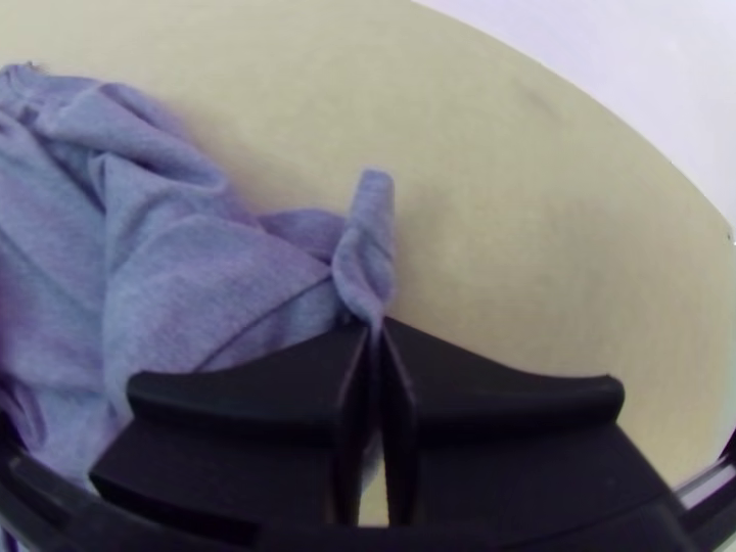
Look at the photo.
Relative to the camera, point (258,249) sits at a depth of 4.2 inches.
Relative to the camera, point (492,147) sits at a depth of 6.5 inches.
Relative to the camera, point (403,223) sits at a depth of 5.9 inches.
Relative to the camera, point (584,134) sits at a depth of 7.3 inches.
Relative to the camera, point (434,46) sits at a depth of 6.7 inches.
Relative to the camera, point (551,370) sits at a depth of 6.1 inches.
